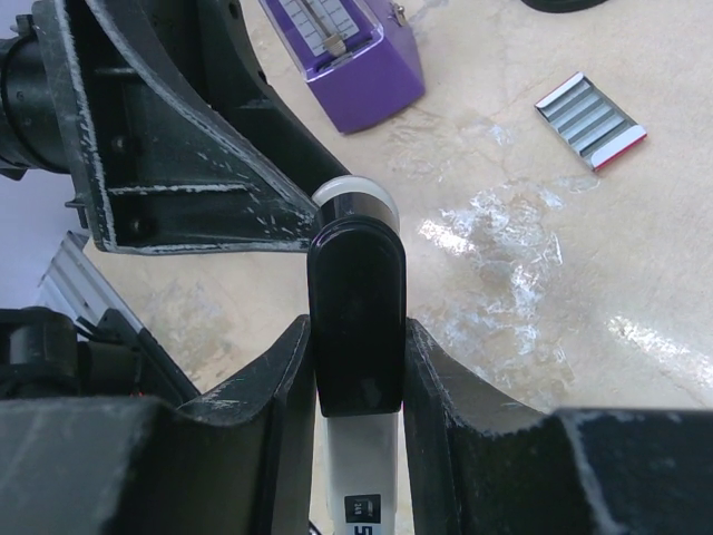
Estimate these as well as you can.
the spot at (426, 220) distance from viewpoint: 14.4 inches.
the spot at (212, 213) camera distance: 6.4 inches.
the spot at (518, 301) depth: 12.2 inches.
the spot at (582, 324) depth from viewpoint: 11.3 inches.
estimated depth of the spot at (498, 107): 14.1 inches.
